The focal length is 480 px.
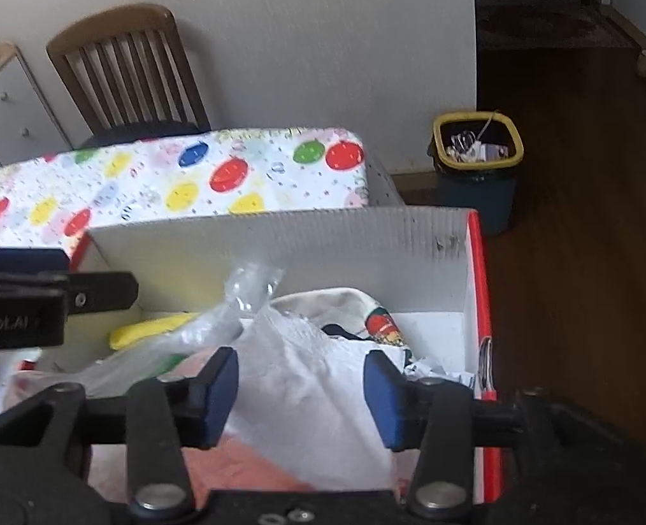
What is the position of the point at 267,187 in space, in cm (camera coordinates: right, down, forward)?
(-5.3, -7.3, 45.6)

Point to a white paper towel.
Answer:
(313, 426)

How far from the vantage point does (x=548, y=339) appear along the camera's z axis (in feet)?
3.399

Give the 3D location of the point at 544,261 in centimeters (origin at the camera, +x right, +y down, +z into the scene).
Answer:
(59.5, 0.0, 117.9)

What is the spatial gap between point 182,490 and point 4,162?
1.311 meters

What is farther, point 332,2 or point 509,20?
point 509,20

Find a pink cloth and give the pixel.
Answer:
[243,471]

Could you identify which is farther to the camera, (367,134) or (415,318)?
(367,134)

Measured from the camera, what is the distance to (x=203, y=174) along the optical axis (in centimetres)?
48.9

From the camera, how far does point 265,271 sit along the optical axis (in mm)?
317

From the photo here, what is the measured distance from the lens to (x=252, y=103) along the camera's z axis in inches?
48.76

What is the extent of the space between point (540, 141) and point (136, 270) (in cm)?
152.3

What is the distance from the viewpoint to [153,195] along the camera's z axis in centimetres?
48.4

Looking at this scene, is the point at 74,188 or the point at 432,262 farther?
the point at 74,188

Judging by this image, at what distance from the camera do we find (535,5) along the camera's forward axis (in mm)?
2174

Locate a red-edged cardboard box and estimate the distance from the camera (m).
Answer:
(313, 229), 0.287 m

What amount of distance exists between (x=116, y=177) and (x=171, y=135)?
680 millimetres

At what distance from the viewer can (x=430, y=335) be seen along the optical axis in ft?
1.065

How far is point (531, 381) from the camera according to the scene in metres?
0.980

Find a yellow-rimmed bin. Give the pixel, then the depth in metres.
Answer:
(478, 171), 1.080 metres

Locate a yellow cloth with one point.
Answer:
[150,331]

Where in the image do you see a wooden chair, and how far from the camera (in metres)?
[121,69], 1.120 metres

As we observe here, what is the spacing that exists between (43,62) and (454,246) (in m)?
1.336
